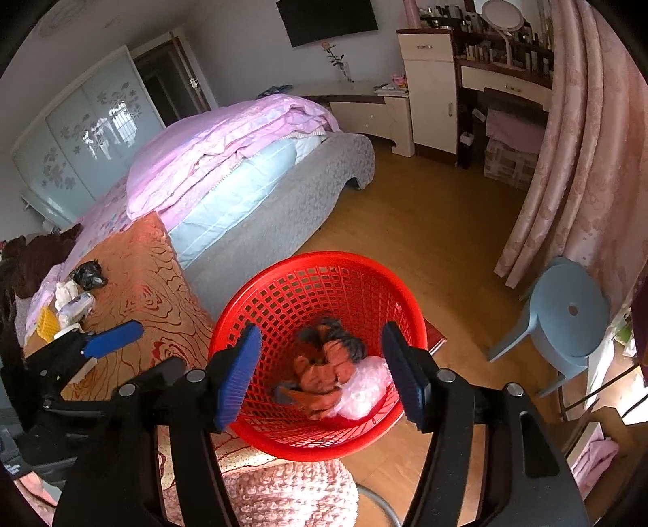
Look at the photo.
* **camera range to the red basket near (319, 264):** 11 in
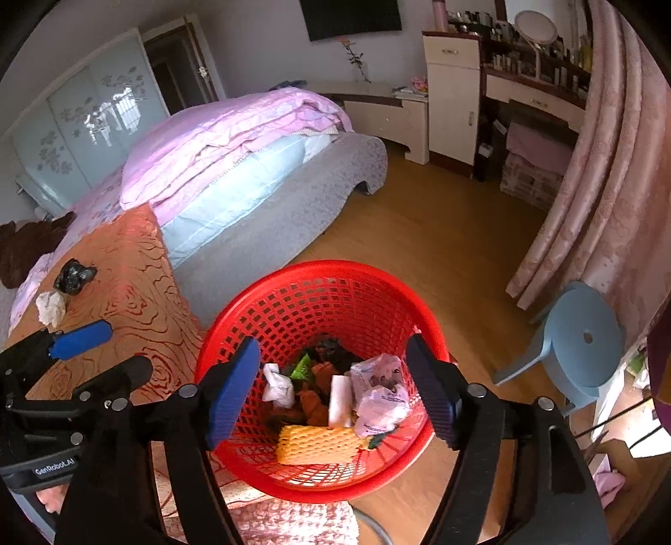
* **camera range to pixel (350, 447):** 8 in
